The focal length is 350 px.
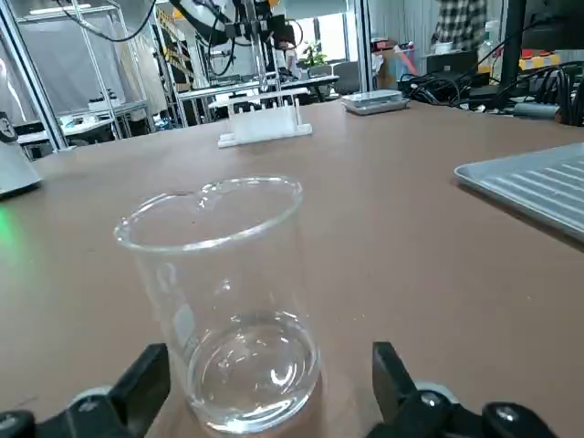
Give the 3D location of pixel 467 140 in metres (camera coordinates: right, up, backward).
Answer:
(0.277, 0.128, -0.559)

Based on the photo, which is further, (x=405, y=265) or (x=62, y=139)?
(x=62, y=139)

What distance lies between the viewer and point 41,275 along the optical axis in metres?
0.341

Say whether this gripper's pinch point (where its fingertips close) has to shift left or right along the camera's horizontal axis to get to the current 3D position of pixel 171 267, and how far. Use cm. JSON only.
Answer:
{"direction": "left", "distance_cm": 4.8}

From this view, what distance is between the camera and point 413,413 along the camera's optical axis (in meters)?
0.090

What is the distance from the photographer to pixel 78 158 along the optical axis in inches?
41.21

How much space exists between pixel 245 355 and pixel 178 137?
1.068m

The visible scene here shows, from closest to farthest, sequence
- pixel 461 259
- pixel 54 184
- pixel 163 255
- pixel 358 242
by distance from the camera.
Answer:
pixel 163 255
pixel 461 259
pixel 358 242
pixel 54 184

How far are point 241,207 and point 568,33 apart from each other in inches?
42.66

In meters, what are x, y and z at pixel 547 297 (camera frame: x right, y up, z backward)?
(0.151, -0.045, -0.207)

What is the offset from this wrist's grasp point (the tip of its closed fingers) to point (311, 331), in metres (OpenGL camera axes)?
(0.019, -0.010, -0.051)

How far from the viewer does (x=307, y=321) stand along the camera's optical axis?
0.209m

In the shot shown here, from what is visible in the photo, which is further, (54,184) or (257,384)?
(54,184)

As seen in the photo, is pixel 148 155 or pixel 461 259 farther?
pixel 148 155

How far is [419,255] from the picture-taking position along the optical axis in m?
0.272

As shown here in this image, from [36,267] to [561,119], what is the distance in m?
0.762

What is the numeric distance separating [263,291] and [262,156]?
51.6 cm

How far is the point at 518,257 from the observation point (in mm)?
248

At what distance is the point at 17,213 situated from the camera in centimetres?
57.5

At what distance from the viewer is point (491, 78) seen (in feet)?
3.539

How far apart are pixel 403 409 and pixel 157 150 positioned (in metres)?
0.986

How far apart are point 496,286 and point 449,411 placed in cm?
15.9

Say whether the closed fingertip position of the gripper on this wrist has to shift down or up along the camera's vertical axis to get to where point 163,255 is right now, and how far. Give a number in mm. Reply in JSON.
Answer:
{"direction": "up", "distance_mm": 39}

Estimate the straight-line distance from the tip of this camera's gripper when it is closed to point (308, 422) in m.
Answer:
0.039

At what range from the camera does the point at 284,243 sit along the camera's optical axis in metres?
0.202

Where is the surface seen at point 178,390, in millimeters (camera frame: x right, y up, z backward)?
(-60, -89, -185)

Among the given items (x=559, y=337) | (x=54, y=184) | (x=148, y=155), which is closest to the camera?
(x=559, y=337)
